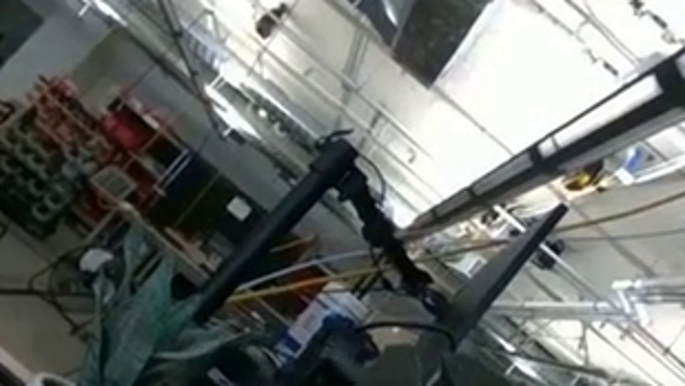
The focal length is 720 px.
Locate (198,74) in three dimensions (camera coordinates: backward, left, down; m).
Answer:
(-5.158, 1.001, -0.817)

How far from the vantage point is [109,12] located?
5.127m

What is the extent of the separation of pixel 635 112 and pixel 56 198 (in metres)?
3.748

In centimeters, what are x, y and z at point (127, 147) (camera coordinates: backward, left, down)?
(-506.8, 148.0, -30.2)

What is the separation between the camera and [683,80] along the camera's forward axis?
2.665m

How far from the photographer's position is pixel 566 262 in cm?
492.6

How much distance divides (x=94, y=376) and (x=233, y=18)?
458.7 cm

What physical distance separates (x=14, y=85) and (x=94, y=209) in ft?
3.217

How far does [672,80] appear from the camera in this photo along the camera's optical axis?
272.8 cm

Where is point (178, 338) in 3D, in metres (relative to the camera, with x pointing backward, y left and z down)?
(-0.738, 0.169, 0.151)

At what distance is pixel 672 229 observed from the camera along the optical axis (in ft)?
13.389

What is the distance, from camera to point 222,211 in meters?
5.012

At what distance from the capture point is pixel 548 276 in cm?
493.7

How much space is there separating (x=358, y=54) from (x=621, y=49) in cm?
216.6

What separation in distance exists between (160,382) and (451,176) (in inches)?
169.45

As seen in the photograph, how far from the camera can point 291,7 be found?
5.041 meters

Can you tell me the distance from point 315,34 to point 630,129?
99.43 inches

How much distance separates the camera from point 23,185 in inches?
195.79
